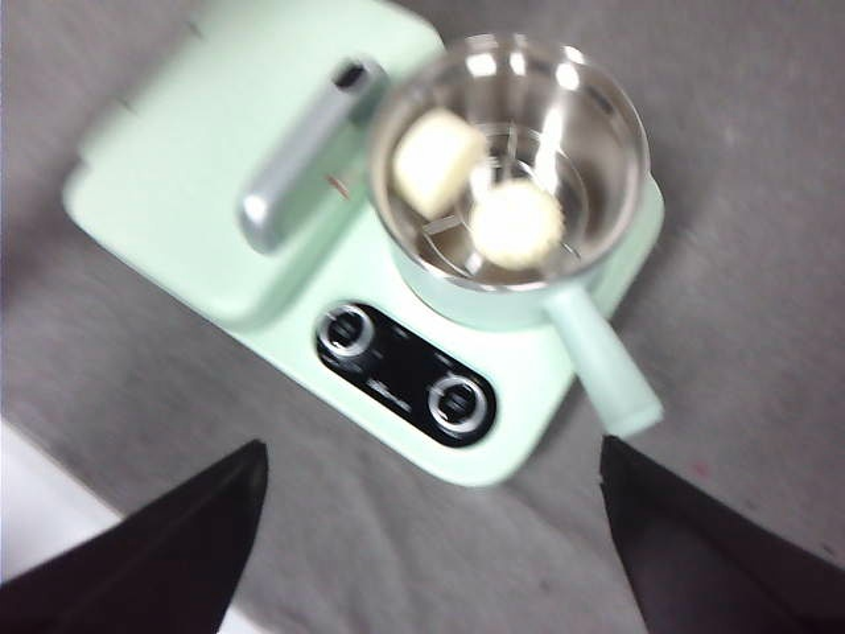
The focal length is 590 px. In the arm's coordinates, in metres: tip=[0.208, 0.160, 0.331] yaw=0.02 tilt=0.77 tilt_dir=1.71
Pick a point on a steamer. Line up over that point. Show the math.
Steamer: pixel (508, 165)
Where the gripper would land: (484, 530)
Gap right in the image ≈ 0.025 m
Gap up in the image ≈ 0.215 m
Image right, in the arm's axes = (cos(yaw), sin(yaw)) = (cos(0.02), sin(0.02)) = (1.000, 0.020)
Image up, in the arm's axes = (-sin(yaw), cos(yaw)) = (-0.020, 1.000)
Move = gap right × image right + gap up × image up = 0.025 × (1.000, 0.020) + 0.215 × (-0.020, 1.000) = (0.021, 0.215) m
New position = tip + move = (0.208, 0.160) + (0.021, 0.215) = (0.229, 0.375) m
Length of the move = √(0.021² + 0.215²) = 0.216 m
Already lined up (within 0.02 m)? 0.216 ≥ 0.02, so no
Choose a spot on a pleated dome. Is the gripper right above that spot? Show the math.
Pleated dome: pixel (516, 223)
Where the gripper would land: (484, 530)
Gap right in the image ≈ 0.027 m
Gap up in the image ≈ 0.159 m
Image right, in the arm's axes = (cos(yaw), sin(yaw)) = (cos(0.02), sin(0.02)) = (1.000, 0.020)
Image up, in the arm's axes = (-sin(yaw), cos(yaw)) = (-0.020, 1.000)
Move = gap right × image right + gap up × image up = 0.027 × (1.000, 0.020) + 0.159 × (-0.020, 1.000) = (0.024, 0.160) m
New position = tip + move = (0.208, 0.160) + (0.024, 0.160) = (0.232, 0.320) m
Length of the move = √(0.024² + 0.160²) = 0.162 m
Lined up (within 0.02 m)? 0.162 ≥ 0.02, so no
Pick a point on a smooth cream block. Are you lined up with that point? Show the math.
Smooth cream block: pixel (437, 160)
Where the gripper would land: (484, 530)
Gap right in the image ≈ -0.017 m
Gap up in the image ≈ 0.197 m
Image right, in the arm's axes = (cos(yaw), sin(yaw)) = (cos(0.02), sin(0.02)) = (1.000, 0.020)
Image up, in the arm's axes = (-sin(yaw), cos(yaw)) = (-0.020, 1.000)
Move = gap right × image right + gap up × image up = -0.017 × (1.000, 0.020) + 0.197 × (-0.020, 1.000) = (-0.021, 0.197) m
New position = tip + move = (0.208, 0.160) + (-0.021, 0.197) = (0.187, 0.357) m
Length of the move = √((-0.021)² + 0.197²) = 0.198 m
Lined up (within 0.02 m)? 0.198 ≥ 0.02, so no
